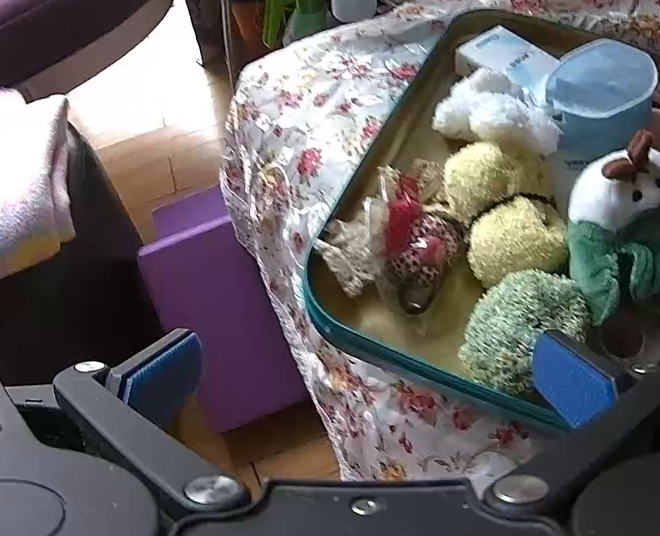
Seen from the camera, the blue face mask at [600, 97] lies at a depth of 9.8 inches.
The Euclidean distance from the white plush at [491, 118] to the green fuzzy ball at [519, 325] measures 4.2 inches.
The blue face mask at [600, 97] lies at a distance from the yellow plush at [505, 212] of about 3.5 inches.
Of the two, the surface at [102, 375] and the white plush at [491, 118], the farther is the white plush at [491, 118].
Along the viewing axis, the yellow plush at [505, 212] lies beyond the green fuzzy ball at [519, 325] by 1.5 inches.
